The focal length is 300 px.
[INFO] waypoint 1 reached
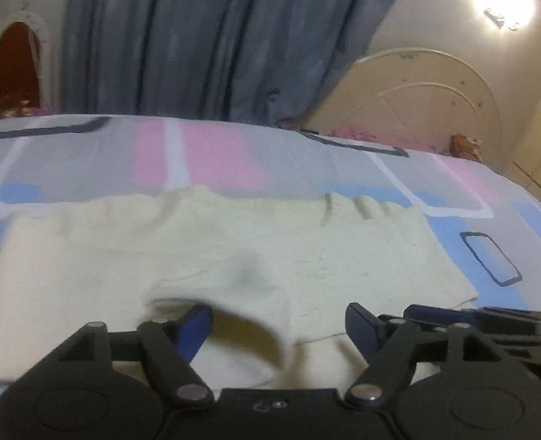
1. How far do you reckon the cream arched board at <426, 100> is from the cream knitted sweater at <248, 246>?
167 cm
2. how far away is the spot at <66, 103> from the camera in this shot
96 cm
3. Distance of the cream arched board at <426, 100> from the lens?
144 cm
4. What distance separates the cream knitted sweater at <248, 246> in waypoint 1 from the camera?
25 cm
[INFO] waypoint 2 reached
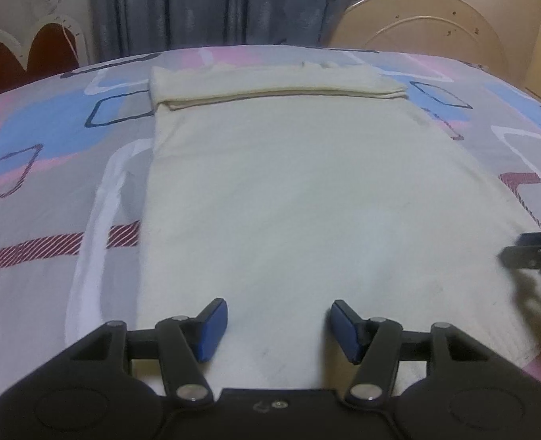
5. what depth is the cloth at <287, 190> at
23 cm
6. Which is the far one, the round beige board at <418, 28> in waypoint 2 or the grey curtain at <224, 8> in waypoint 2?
the round beige board
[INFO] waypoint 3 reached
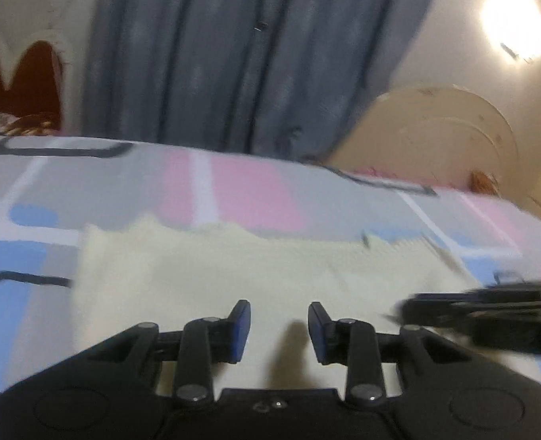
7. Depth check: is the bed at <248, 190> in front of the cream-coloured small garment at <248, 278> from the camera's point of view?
no
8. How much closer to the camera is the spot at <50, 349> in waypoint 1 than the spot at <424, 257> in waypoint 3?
18 cm
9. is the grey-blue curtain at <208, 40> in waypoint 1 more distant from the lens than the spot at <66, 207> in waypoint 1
yes
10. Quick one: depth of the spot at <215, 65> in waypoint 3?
107 cm
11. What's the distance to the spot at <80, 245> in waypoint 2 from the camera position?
18 cm
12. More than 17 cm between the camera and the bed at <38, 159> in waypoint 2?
yes
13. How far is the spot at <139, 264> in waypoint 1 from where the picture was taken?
21 cm
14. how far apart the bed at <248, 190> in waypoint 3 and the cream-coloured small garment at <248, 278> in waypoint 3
15 cm
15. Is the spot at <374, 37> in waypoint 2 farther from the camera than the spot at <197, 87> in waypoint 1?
yes
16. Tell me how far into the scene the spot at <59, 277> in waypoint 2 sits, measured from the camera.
16 cm
